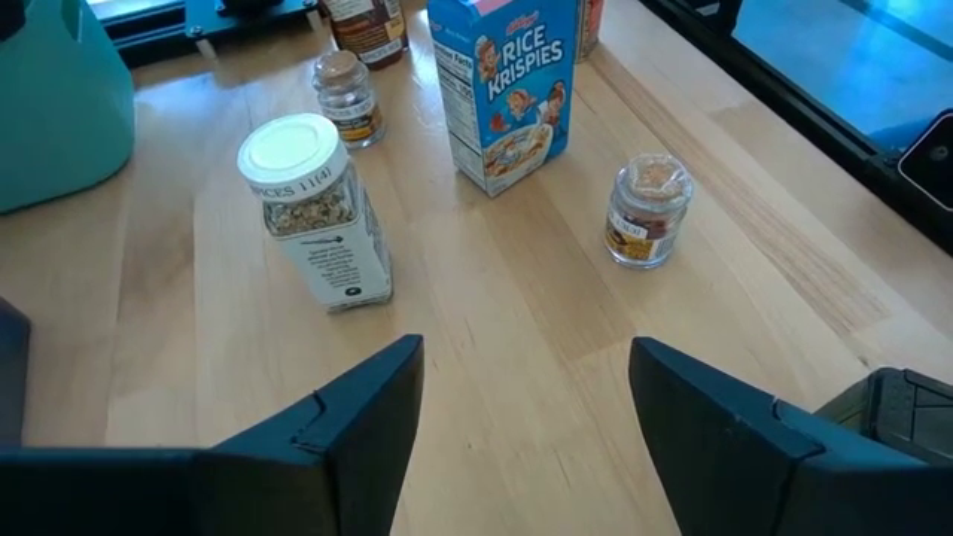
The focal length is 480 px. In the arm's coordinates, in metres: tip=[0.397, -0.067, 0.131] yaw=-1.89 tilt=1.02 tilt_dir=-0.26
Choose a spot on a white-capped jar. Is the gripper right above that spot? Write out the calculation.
White-capped jar: pixel (295, 166)
Spot straight below the gripper: (531, 501)
Gap right in the picture ≈ -0.090 m
Gap up in the picture ≈ 0.105 m
Picture right, in the arm's axes = (cos(yaw), sin(yaw)) = (cos(-1.89), sin(-1.89)) = (-0.314, -0.949)
Picture up, in the arm's axes = (-sin(yaw), cos(yaw)) = (0.949, -0.314)
Move = gap right * picture right + gap up * picture up = -0.090 * (-0.314, -0.949) + 0.105 * (0.949, -0.314) = (0.128, 0.052) m
Goal = tip + move = (0.397, -0.067) + (0.128, 0.052) = (0.525, -0.015) m
Length of the move = sqrt(0.128^2 + 0.052^2) = 0.138 m
Lined up (within 0.02 m)? 0.138 >= 0.02, so no
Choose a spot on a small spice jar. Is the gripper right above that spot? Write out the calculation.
Small spice jar: pixel (649, 198)
Spot straight below the gripper: (531, 501)
Gap right in the picture ≈ 0.069 m
Gap up in the picture ≈ 0.129 m
Picture right, in the arm's axes = (cos(yaw), sin(yaw)) = (cos(-1.89), sin(-1.89)) = (-0.314, -0.949)
Picture up, in the arm's axes = (-sin(yaw), cos(yaw)) = (0.949, -0.314)
Move = gap right * picture right + gap up * picture up = 0.069 * (-0.314, -0.949) + 0.129 * (0.949, -0.314) = (0.101, -0.106) m
Goal = tip + move = (0.397, -0.067) + (0.101, -0.106) = (0.498, -0.173) m
Length of the move = sqrt(0.101^2 + (-0.106)^2) = 0.146 m
Lined up (within 0.02 m)? 0.146 >= 0.02, so no
